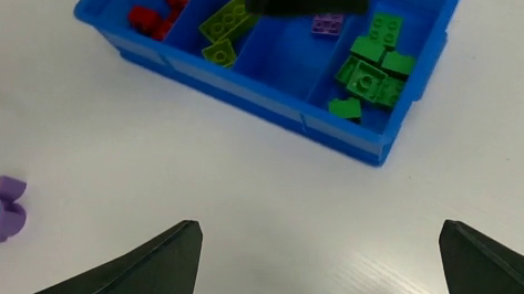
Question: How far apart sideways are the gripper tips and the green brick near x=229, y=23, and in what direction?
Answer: 10.3 centimeters to the left.

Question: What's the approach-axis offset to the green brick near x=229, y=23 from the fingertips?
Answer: Approx. 35.6 centimeters.

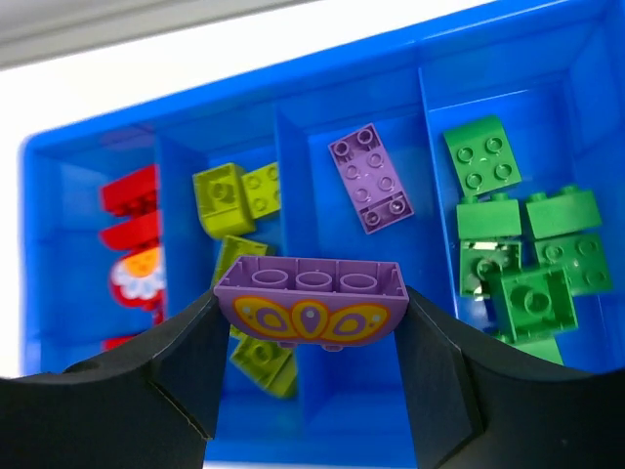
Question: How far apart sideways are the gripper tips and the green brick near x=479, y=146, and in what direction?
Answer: 9.6 centimeters to the right.

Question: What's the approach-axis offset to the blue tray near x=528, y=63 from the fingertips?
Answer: Approx. 12.1 centimeters.

